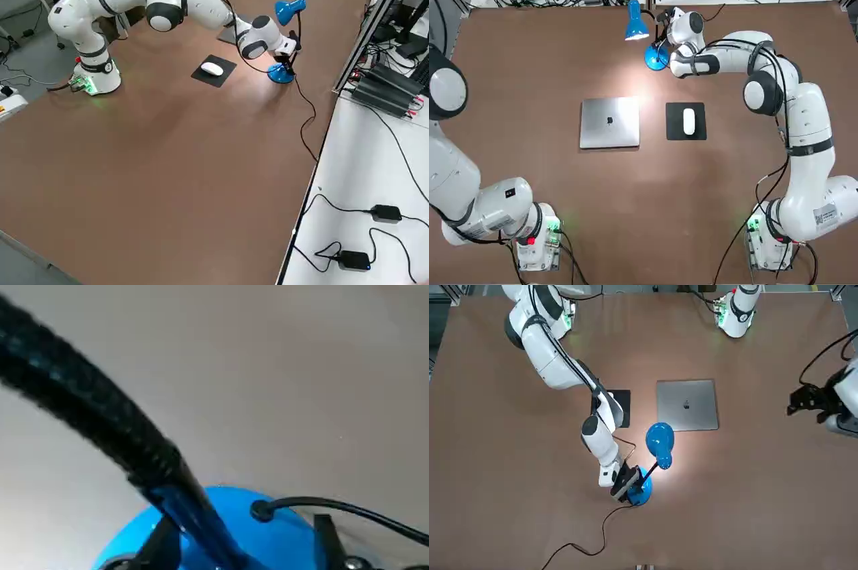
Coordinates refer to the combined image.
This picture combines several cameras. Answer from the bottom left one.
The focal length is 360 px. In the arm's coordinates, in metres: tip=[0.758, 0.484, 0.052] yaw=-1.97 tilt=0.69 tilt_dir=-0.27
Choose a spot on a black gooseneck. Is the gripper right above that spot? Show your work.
Black gooseneck: at (76, 410)
Spot straight below the gripper: (257, 537)
Offset right in the image: about -0.002 m
Offset up in the image: about -0.014 m, ignoring height (the point only appears above the landing spot because of the viewpoint)
Image right, in the arm's axes = (cos(yaw), sin(yaw)) = (cos(-1.97), sin(-1.97)) = (-0.389, -0.921)
Image up, in the arm's axes = (-sin(yaw), cos(yaw)) = (0.921, -0.389)
Move = offset right * image right + offset up * image up = -0.002 * (-0.389, -0.921) + (-0.014) * (0.921, -0.389) = (-0.012, 0.007) m
Target = tip + move = (0.758, 0.484) + (-0.012, 0.007) = (0.746, 0.491) m
Distance to move = sqrt((-0.012)^2 + 0.007^2) = 0.014 m
Lined up (within 0.02 m)? 0.014 < 0.02, so yes
